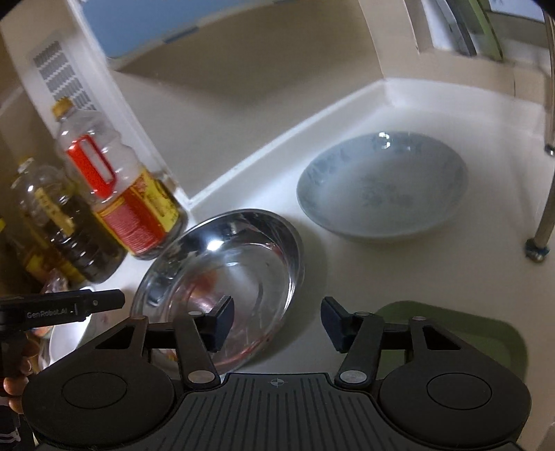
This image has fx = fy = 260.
Q: which is deeper the green mat at pixel column 468, row 333 or the surface at column 380, row 289
A: That would be the surface at column 380, row 289.
Q: which is deeper the blue-patterned bowl at pixel column 382, row 187 or the surface at column 311, row 62
A: That would be the surface at column 311, row 62.
Q: which is deeper the surface at column 437, row 53 or the surface at column 454, row 361
A: That would be the surface at column 437, row 53.
Q: which is deeper the surface at column 464, row 99 or the surface at column 338, row 386
A: That would be the surface at column 464, row 99.
